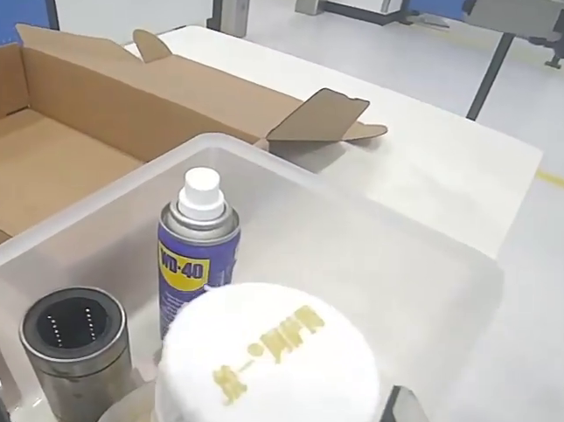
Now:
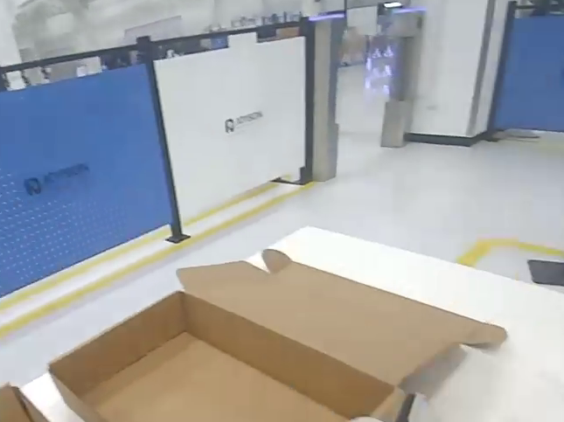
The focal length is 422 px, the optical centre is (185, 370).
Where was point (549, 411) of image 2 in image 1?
[417, 200]
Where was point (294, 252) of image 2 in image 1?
[175, 45]
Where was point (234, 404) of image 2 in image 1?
[82, 179]
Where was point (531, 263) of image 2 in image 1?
hidden
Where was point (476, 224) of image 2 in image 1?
hidden
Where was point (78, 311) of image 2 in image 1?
out of view
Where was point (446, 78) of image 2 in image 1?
out of view
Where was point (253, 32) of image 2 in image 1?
out of view
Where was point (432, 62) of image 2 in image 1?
out of view
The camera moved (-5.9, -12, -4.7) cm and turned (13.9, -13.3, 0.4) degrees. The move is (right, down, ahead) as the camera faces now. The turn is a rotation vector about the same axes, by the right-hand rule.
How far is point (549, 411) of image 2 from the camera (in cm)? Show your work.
In image 1: (417, 200)
Lens distortion: too large to triangulate
Depth by eye: about 43.3 cm
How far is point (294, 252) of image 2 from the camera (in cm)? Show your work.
In image 1: (175, 45)
Lens distortion: too large to triangulate
Depth by eye: about 77.3 cm
